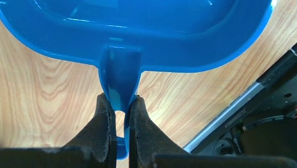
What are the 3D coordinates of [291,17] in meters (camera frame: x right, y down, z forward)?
(0.094, -0.044, 0.170)

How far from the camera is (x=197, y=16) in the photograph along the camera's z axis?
0.12m

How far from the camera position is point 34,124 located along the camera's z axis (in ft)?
0.81

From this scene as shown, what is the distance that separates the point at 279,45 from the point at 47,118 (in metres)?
0.21

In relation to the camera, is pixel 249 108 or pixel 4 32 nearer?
pixel 4 32

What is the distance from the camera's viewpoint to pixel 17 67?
0.591ft

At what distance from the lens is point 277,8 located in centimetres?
16.3

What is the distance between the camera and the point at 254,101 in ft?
0.78

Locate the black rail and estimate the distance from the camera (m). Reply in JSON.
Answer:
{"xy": [234, 116], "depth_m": 0.261}

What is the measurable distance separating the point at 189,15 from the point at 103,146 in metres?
0.08

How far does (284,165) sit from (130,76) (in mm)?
93

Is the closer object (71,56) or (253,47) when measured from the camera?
(71,56)

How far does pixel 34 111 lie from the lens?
0.23 m

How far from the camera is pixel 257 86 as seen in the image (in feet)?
0.75

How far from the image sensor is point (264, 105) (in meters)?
0.24

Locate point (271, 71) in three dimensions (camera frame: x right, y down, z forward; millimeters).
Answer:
(100, -11, 210)

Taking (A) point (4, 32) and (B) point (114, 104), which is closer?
(B) point (114, 104)

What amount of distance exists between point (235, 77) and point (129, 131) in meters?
0.15
